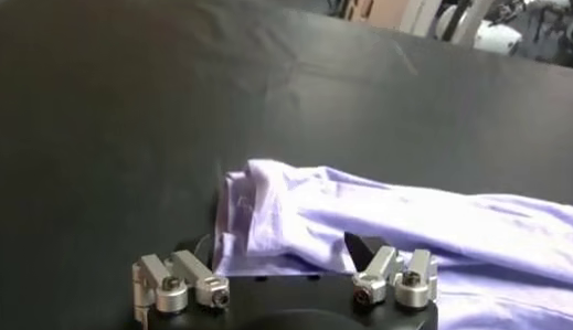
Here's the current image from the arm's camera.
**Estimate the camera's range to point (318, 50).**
49.5 cm

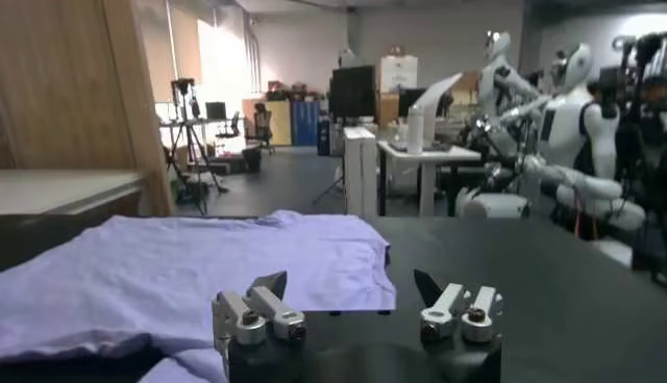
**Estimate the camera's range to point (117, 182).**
112.4 cm

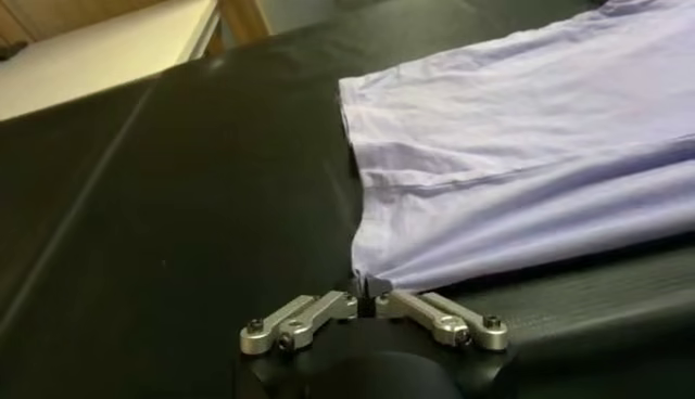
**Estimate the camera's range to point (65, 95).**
71.7 cm

